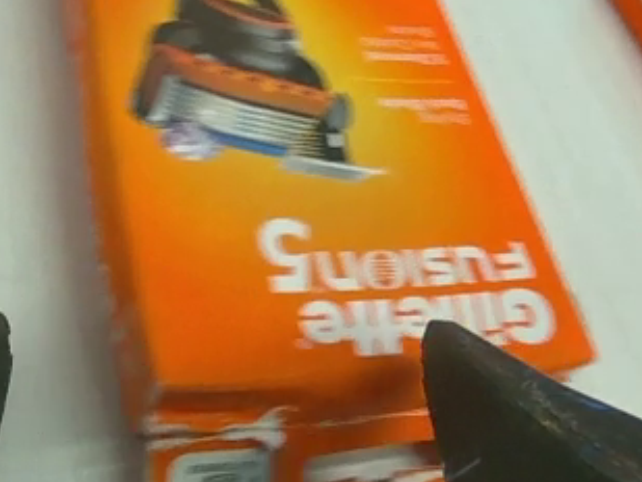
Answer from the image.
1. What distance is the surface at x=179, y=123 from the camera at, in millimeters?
163
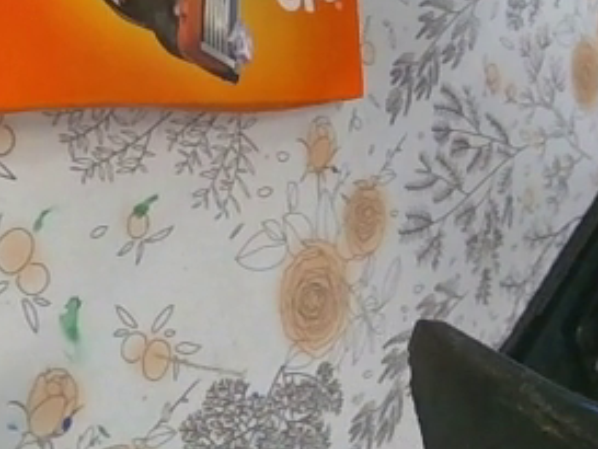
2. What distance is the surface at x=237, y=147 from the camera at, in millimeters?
285
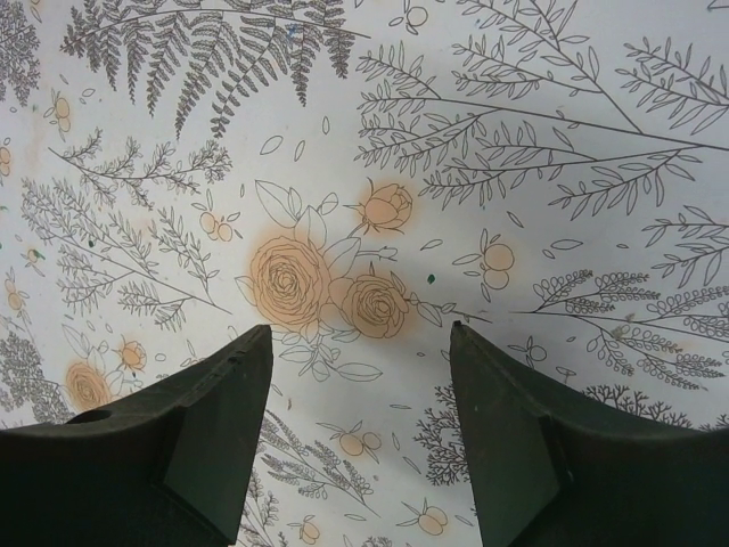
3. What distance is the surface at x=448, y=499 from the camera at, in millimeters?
186
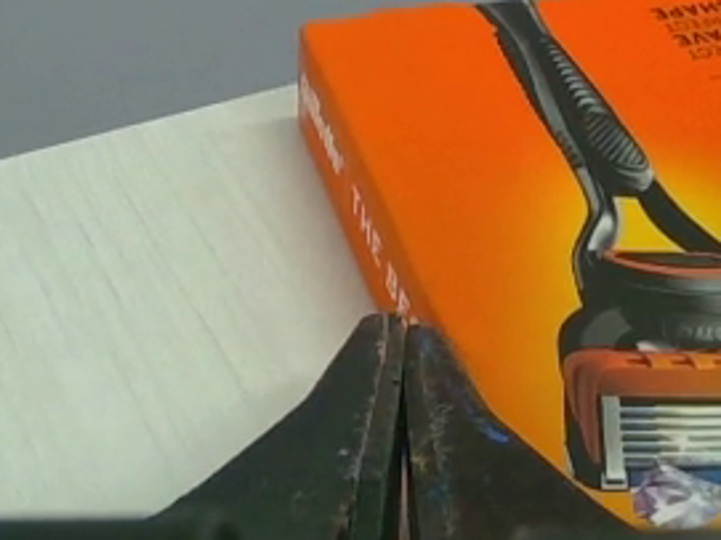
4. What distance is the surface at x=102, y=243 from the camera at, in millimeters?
193
